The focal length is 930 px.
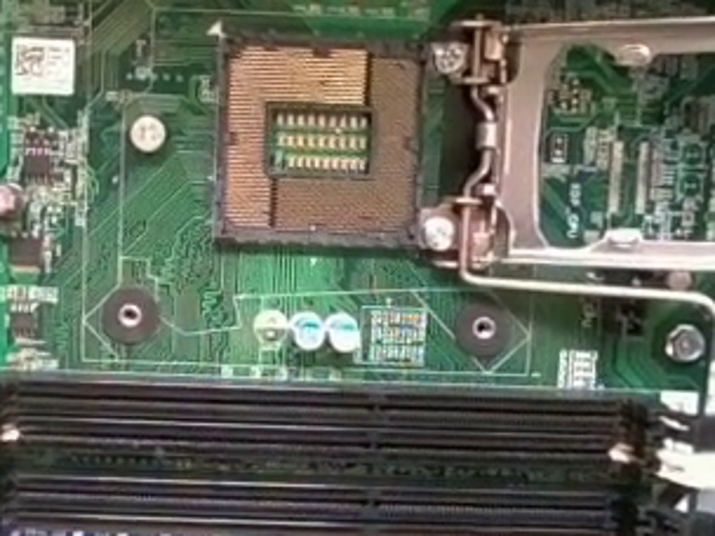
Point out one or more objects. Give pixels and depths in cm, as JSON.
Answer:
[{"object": "processor socket", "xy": [318, 139], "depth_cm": 19.5}]

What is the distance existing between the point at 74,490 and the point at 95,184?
0.064m

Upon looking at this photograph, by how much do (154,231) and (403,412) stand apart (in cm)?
6.4

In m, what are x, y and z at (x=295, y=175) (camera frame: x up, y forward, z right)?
(0.019, 0.195, -0.013)

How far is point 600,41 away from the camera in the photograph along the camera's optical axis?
0.192 metres

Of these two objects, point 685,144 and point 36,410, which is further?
point 685,144

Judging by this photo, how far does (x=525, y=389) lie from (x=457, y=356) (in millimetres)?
16

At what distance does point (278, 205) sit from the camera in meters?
0.194

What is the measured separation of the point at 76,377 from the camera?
18.7 centimetres

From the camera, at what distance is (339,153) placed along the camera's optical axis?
0.197 m

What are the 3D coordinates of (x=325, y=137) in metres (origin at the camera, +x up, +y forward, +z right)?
(0.027, 0.195, -0.007)

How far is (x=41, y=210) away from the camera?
0.617 ft

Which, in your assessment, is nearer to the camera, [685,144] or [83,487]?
[83,487]

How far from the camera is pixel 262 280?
195 mm

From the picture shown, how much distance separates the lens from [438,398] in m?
0.197

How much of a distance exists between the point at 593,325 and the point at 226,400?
0.080 m

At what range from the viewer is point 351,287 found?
0.199 m
